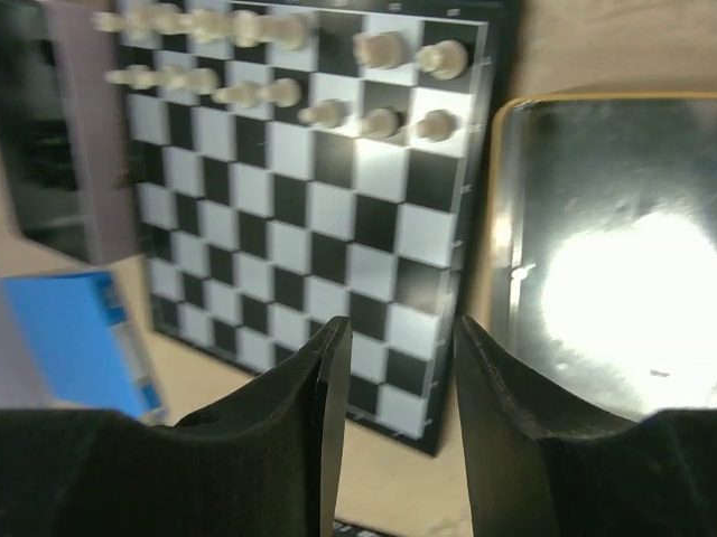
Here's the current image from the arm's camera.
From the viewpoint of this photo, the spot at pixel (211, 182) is 35.1 cm away.
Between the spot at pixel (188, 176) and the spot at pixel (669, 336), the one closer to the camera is the spot at pixel (669, 336).
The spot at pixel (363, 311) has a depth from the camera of 31.8 cm.
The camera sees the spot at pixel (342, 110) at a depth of 27.8 cm.
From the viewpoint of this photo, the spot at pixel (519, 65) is 23.6 cm away.
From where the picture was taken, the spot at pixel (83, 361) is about 54.4 cm away.
